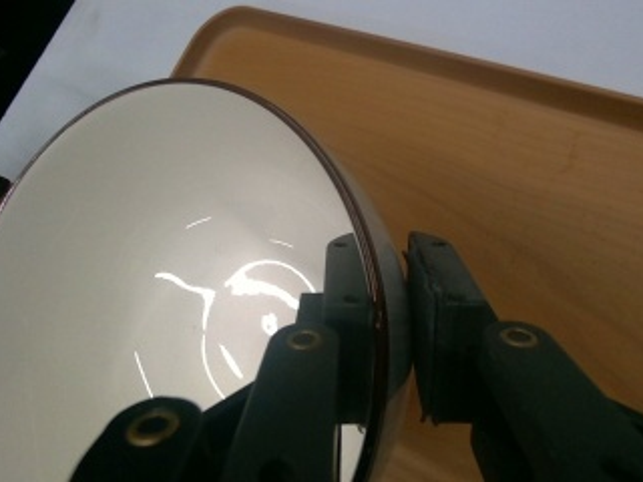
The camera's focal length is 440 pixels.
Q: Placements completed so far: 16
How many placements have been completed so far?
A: 16 placements
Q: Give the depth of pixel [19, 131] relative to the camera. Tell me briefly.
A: Close to 15.5 inches.
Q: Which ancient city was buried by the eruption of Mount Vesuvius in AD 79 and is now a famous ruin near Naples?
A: The city was Pompeii.
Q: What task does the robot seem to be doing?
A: Picking up or placing a bowl
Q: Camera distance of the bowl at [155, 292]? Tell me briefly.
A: Its depth is about 6.8 inches.
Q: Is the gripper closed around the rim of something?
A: Yes, it is.
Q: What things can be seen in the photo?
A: A white bowl with a dark rim, a wooden tray, a pale surface and dark gripper fingers
